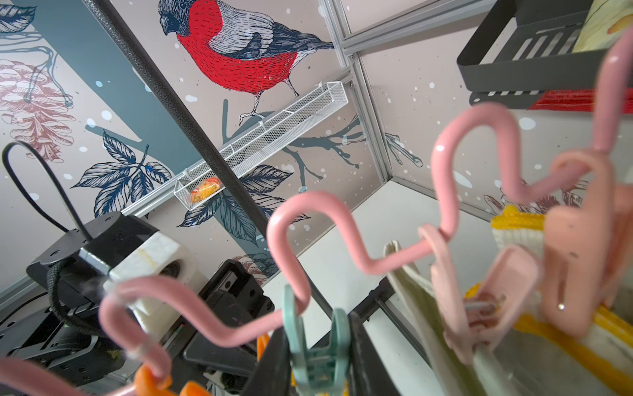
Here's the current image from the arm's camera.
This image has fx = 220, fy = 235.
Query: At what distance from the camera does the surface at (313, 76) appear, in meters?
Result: 0.618 meters
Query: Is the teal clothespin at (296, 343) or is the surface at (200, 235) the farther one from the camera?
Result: the surface at (200, 235)
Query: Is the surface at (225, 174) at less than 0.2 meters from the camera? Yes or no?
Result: no
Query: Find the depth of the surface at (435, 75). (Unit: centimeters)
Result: 48.2 centimeters
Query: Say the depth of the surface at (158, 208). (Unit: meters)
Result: 0.559 meters
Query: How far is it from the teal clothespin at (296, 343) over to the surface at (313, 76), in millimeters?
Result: 648 millimeters
